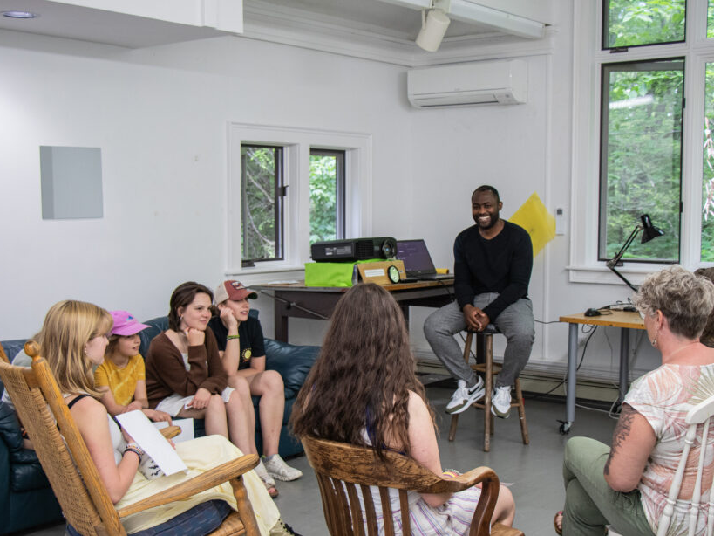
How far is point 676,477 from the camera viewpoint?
2269 millimetres

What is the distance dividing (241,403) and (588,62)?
3.58m

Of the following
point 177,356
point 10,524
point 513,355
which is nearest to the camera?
point 10,524

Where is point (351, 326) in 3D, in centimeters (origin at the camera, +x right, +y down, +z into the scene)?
(-1, 16, 228)

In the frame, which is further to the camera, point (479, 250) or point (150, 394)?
point (479, 250)

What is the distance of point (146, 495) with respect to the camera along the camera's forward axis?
2.52 meters

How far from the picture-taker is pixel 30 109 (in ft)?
14.6

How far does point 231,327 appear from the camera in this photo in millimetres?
4456

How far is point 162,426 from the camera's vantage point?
323 centimetres

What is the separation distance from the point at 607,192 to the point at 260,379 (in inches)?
121

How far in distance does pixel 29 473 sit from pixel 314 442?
72.3 inches

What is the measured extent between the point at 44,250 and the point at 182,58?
1495 millimetres

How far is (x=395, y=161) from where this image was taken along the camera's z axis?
6.67 m

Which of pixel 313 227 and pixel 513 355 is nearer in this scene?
pixel 513 355

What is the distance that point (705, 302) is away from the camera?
7.78ft

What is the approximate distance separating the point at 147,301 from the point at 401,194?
2484mm

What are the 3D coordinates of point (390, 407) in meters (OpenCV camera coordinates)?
(0.09, 0.37, 2.20)

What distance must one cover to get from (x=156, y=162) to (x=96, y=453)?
2.96 meters

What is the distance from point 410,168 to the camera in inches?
268

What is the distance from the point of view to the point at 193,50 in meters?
5.23

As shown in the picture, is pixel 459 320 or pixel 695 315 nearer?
pixel 695 315

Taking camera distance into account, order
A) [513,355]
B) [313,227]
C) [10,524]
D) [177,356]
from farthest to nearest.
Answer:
[313,227] → [513,355] → [177,356] → [10,524]

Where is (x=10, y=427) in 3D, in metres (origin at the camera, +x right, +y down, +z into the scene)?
(-1.41, 0.65, 3.40)
